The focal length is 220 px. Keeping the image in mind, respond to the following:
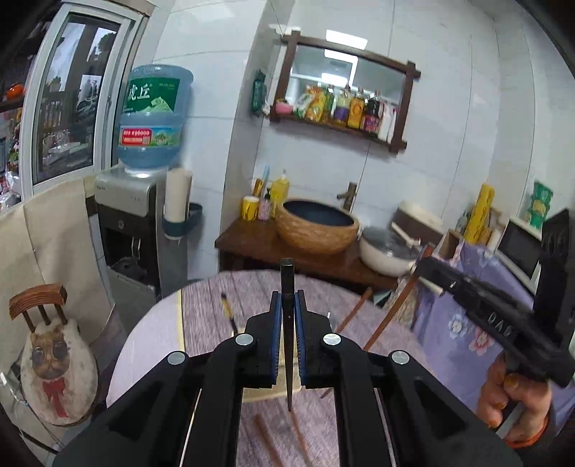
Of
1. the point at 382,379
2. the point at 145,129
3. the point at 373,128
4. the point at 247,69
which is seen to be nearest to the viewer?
the point at 382,379

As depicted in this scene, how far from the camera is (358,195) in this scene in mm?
1166

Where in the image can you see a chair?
[54,355]

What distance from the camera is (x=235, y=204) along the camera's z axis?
102.1 centimetres

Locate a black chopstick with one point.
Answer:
(287, 287)

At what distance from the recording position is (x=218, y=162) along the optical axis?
792 mm

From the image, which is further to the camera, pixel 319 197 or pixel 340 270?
pixel 319 197

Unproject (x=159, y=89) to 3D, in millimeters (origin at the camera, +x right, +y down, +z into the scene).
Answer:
(-412, -484, 486)

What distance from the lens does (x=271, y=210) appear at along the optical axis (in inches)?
44.42

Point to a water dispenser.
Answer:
(126,230)

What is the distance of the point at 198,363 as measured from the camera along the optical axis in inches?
2.67

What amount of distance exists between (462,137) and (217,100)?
134.0cm

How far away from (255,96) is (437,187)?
1.105 metres

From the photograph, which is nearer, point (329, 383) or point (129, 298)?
point (329, 383)

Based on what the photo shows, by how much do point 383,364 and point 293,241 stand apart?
2.705ft

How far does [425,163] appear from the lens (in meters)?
1.027

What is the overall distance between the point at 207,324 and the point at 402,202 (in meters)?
1.067

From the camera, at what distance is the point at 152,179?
0.607 metres

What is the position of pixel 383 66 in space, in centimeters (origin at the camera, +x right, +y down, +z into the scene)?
(51.6, -94.7, 83.1)

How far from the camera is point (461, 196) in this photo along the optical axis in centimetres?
105.7
